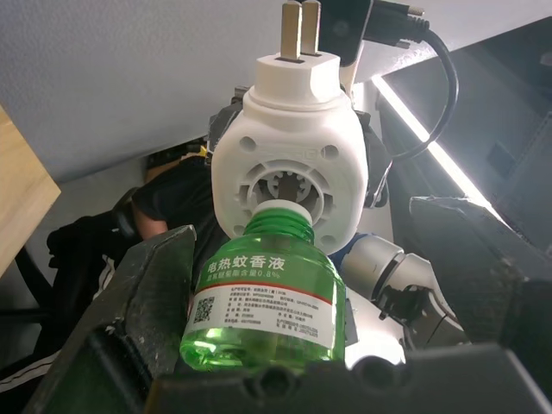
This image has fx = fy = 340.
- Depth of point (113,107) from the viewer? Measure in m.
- approximately 0.675 meters
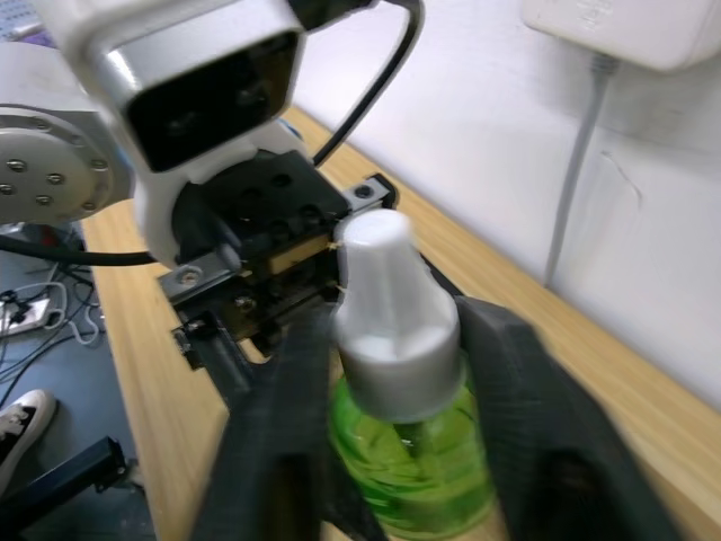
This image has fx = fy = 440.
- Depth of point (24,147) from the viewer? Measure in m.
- approximately 0.160 meters
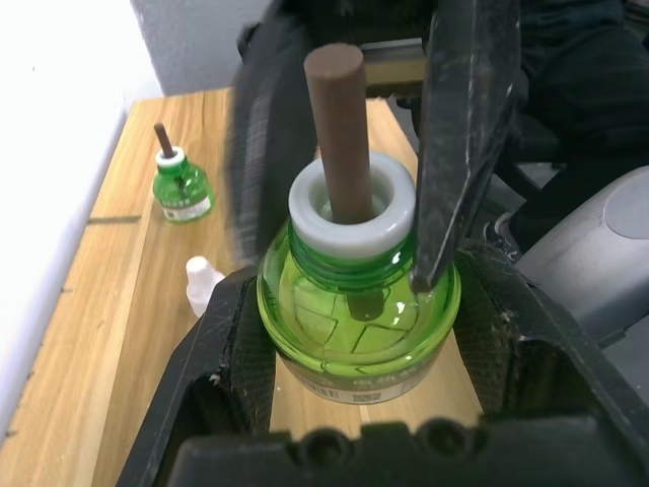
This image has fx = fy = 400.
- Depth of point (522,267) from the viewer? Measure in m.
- approximately 0.361 meters
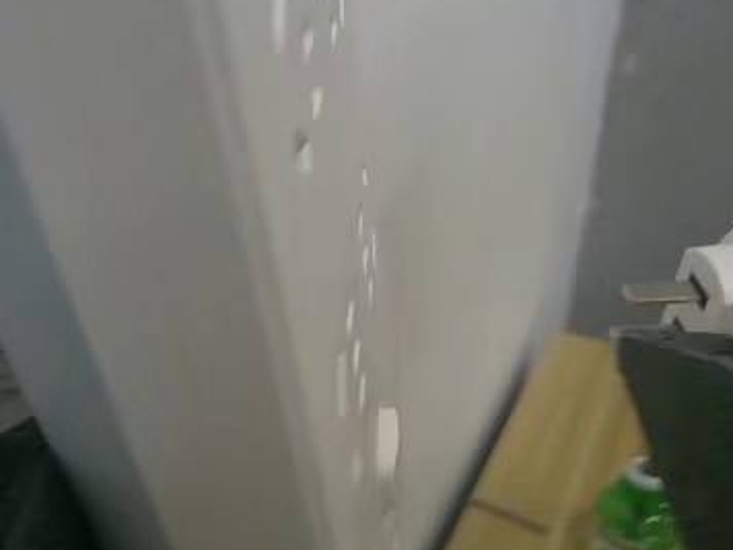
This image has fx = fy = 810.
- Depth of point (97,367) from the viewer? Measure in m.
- approximately 0.066 meters
